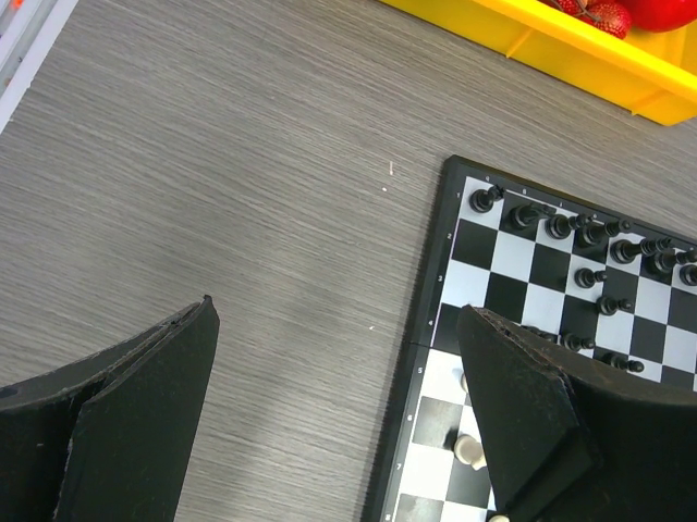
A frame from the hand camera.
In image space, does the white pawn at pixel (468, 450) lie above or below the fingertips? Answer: Below.
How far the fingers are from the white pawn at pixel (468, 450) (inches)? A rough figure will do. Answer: 7 inches.
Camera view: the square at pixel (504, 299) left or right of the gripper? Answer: Right.
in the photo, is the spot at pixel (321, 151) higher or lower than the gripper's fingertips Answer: Higher.
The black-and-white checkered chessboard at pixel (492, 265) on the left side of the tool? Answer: No.
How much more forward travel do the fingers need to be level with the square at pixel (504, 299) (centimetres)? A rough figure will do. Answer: 9 centimetres.
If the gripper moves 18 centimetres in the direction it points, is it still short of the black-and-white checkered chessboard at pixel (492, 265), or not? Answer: No.
